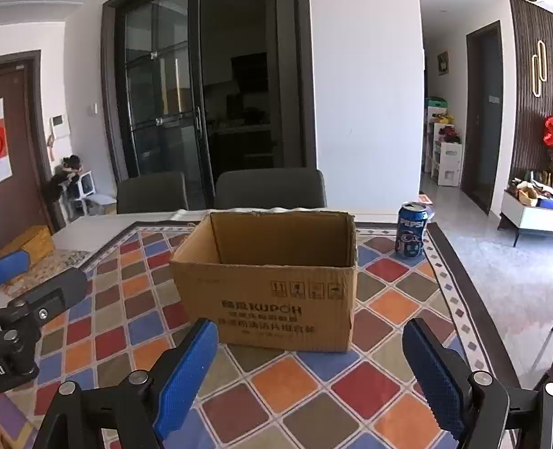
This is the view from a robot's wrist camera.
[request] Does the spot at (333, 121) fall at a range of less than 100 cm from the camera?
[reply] No
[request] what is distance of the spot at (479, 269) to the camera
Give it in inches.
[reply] 60.4
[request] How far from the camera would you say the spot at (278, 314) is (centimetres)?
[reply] 32.7
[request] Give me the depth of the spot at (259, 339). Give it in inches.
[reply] 14.2
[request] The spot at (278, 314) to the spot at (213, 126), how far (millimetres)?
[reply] 2162
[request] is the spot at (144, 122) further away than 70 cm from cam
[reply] Yes
